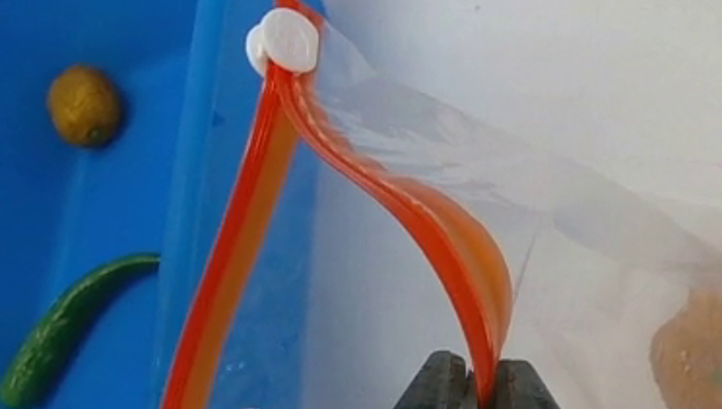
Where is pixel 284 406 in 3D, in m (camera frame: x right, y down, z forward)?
(-0.042, 0.113, 0.471)

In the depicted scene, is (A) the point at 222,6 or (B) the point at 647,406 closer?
(B) the point at 647,406

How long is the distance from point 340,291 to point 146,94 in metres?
0.283

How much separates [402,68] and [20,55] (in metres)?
0.312

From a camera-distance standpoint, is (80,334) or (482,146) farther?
(80,334)

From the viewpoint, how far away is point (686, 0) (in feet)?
1.418

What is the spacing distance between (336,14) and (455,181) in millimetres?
185

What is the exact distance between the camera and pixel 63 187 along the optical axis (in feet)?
2.274

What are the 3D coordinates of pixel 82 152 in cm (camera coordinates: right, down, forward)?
(-21.6, -3.9, 70.8)

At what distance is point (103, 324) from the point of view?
23.97 inches

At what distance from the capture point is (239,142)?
463 millimetres

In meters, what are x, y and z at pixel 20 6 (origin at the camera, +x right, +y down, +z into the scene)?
(-0.238, -0.139, 0.653)

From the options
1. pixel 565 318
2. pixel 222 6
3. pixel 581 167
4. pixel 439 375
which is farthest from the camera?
pixel 222 6

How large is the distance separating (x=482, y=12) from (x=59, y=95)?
33.9 centimetres

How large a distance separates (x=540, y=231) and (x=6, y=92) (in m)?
0.443

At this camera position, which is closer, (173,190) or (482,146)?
(173,190)

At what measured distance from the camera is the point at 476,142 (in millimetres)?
477

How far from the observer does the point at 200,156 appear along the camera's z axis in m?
0.423

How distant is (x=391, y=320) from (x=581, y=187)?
12.8 cm

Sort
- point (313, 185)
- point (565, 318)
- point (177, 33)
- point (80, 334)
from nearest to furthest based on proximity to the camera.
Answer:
point (565, 318), point (313, 185), point (80, 334), point (177, 33)

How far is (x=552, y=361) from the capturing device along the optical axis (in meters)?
0.391

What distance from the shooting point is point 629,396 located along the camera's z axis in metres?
0.361

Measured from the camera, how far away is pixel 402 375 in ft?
1.459
